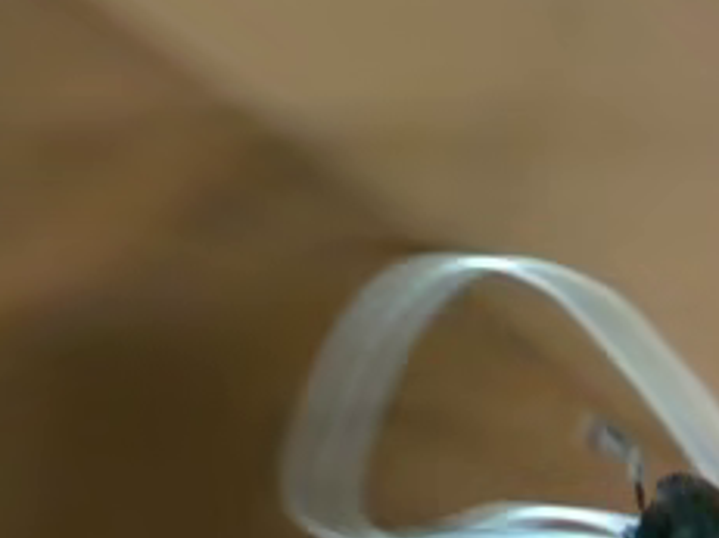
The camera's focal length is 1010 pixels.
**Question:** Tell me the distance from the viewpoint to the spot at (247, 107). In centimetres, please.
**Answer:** Somewhere near 35.8 cm.

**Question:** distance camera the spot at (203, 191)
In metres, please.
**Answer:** The depth is 0.333 m.

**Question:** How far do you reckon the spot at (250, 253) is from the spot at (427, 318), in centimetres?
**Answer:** Around 5.7 cm, point to point.

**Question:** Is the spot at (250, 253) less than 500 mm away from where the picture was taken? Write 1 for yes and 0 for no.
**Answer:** 1

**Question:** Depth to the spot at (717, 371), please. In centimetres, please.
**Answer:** I'd estimate 28.4 cm.

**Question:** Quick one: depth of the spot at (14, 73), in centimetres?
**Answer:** 36.0 cm from the camera.

